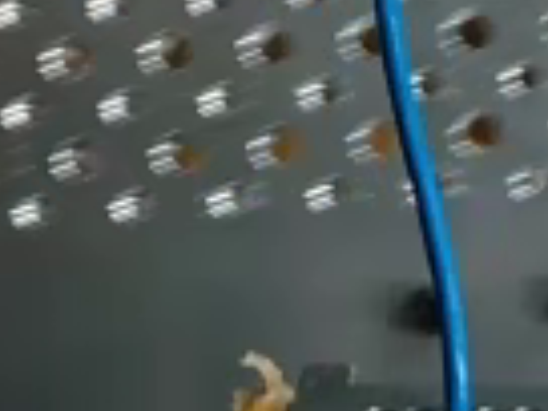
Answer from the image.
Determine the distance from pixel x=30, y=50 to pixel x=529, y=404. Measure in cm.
I'd say 16.2cm.
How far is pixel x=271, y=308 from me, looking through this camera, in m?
The camera is 0.242m from pixel x=271, y=308.
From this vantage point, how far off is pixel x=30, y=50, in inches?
About 10.0in from the camera.
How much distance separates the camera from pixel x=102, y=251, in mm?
I'd say 251mm.
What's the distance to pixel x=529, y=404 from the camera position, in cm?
Around 11.9cm.
